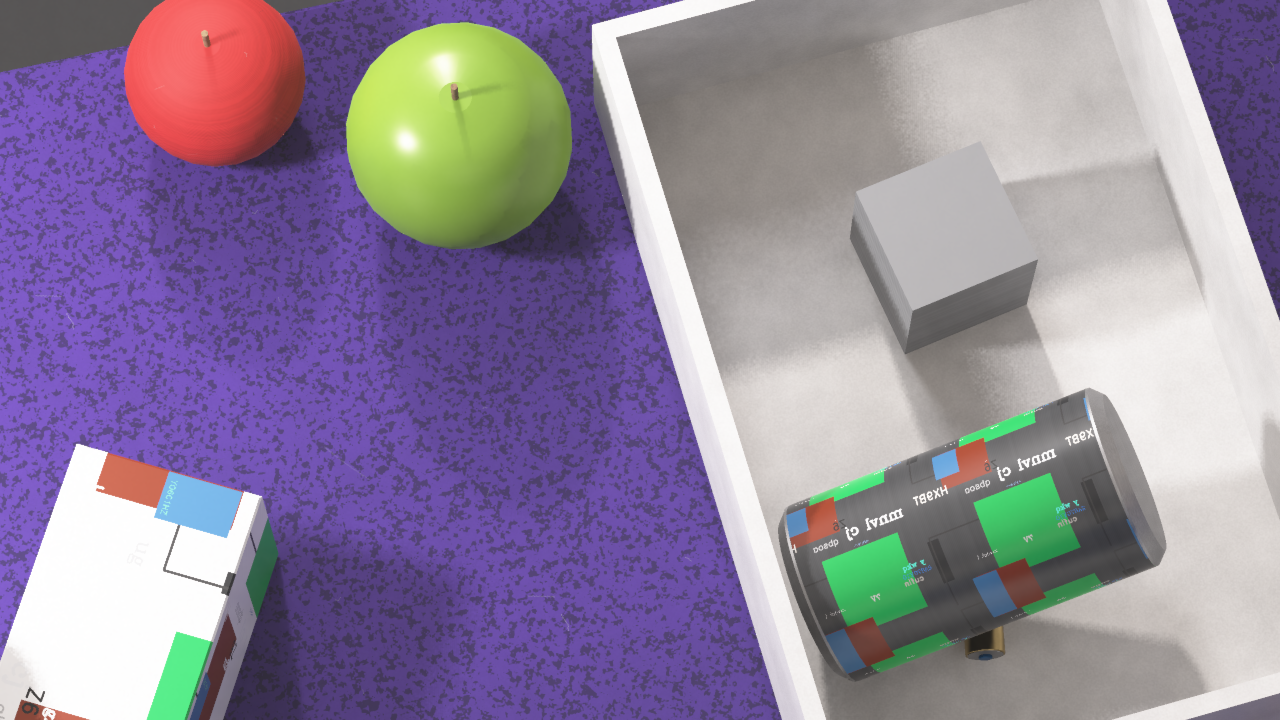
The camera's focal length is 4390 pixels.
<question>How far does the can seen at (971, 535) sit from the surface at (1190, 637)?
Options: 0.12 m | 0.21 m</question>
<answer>0.12 m</answer>
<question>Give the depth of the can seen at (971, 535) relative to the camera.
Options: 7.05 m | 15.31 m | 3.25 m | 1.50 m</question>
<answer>1.50 m</answer>
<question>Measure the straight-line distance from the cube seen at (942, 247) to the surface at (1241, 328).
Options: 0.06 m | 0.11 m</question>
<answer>0.11 m</answer>
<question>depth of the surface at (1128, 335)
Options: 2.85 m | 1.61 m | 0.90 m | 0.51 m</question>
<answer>1.61 m</answer>
